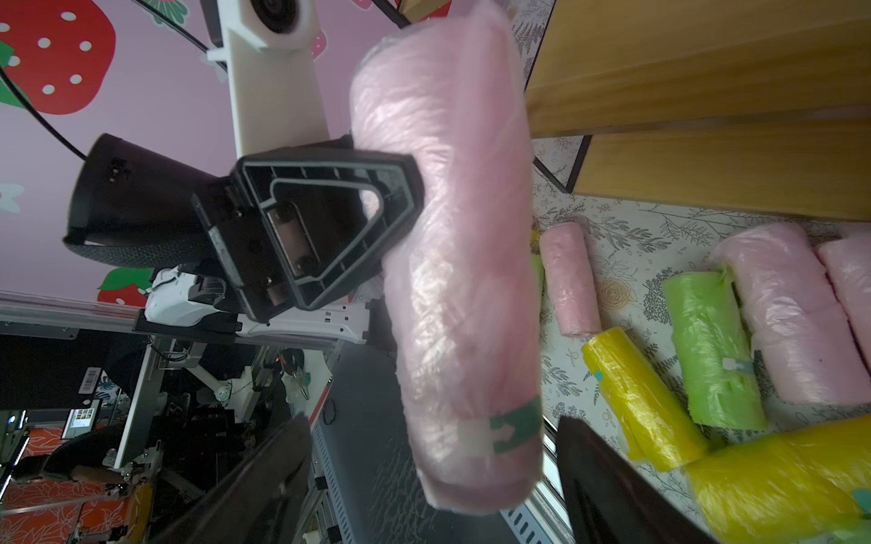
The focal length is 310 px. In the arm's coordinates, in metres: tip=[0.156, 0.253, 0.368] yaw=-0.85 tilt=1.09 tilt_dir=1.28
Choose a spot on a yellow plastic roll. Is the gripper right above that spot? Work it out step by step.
Yellow plastic roll: at (663, 437)
Where the gripper would land: (662, 413)
Gap right in the image ≈ -0.003 m
Gap up in the image ≈ -0.020 m
Image right, in the arm's axes = (cos(yaw), sin(yaw)) = (cos(-0.85), sin(-0.85)) = (0.660, -0.751)
Image up, in the arm's axes = (-sin(yaw), cos(yaw)) = (0.751, 0.660)
Move = gap right × image right + gap up × image up = -0.003 × (0.660, -0.751) + (-0.020) × (0.751, 0.660) = (-0.017, -0.011) m
Goal = tip + move = (0.156, 0.253) + (-0.017, -0.011) = (0.139, 0.242) m
Length of the move = √((-0.017)² + (-0.011)²) = 0.02025 m
Lined up (within 0.02 m)? 0.02025 ≥ 0.02, so no
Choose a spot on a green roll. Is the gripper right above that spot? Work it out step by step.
Green roll: at (709, 337)
Where the gripper would land: (662, 413)
Gap right in the image ≈ 0.053 m
Gap up in the image ≈ 0.063 m
Image right, in the arm's axes = (cos(yaw), sin(yaw)) = (cos(-0.85), sin(-0.85)) = (0.660, -0.751)
Image up, in the arm's axes = (-sin(yaw), cos(yaw)) = (0.751, 0.660)
Move = gap right × image right + gap up × image up = 0.053 × (0.660, -0.751) + 0.063 × (0.751, 0.660) = (0.082, 0.002) m
Goal = tip + move = (0.156, 0.253) + (0.082, 0.002) = (0.238, 0.255) m
Length of the move = √(0.082² + 0.002²) = 0.082 m
Lined up (within 0.02 m)? 0.082 ≥ 0.02, so no
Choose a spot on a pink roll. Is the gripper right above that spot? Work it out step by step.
Pink roll: at (560, 242)
Where the gripper would land: (662, 413)
Gap right in the image ≈ -0.069 m
Gap up in the image ≈ 0.197 m
Image right, in the arm's axes = (cos(yaw), sin(yaw)) = (cos(-0.85), sin(-0.85)) = (0.660, -0.751)
Image up, in the arm's axes = (-sin(yaw), cos(yaw)) = (0.751, 0.660)
Move = gap right × image right + gap up × image up = -0.069 × (0.660, -0.751) + 0.197 × (0.751, 0.660) = (0.102, 0.182) m
Goal = tip + move = (0.156, 0.253) + (0.102, 0.182) = (0.258, 0.435) m
Length of the move = √(0.102² + 0.182²) = 0.209 m
Lined up (within 0.02 m)? 0.209 ≥ 0.02, so no
